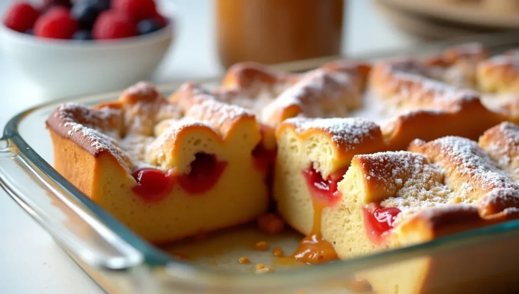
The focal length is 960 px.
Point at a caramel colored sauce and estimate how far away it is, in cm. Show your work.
Location: (316, 242)
Edge pixels: (313, 264), (319, 201)
Apparent span = √((319 − 313)² + (264 − 201)²) = 63 px
Real span ≈ 2.4 cm
Distance = focal length × real span / apparent span = 960 × 2.4 / 63 = 36.6 cm
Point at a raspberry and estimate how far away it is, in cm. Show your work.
Location: (113, 26)
Edge pixels: (93, 26), (135, 25)
Apparent span = √((135 − 93)² + (26 − 25)²) = 42 px
Real span ≈ 2.1 cm
Distance = focal length × real span / apparent span = 960 × 2.1 / 42 = 48.0 cm
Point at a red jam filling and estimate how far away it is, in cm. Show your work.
Location: (201, 173)
Edge pixels: (184, 189), (224, 161)
Apparent span = √((224 − 184)² + (189 − 161)²) = 49 px
Real span ≈ 1.9 cm
Distance = focal length × real span / apparent span = 960 × 1.9 / 49 = 37.2 cm
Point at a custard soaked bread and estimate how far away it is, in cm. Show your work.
Location: (163, 161)
Edge pixels: (51, 135), (264, 181)
Apparent span = √((264 − 51)² + (181 − 135)²) = 218 px
Real span ≈ 8.5 cm
Distance = focal length × real span / apparent span = 960 × 8.5 / 218 = 37.4 cm
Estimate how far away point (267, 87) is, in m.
0.426
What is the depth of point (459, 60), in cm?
45.7
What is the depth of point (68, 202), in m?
0.310
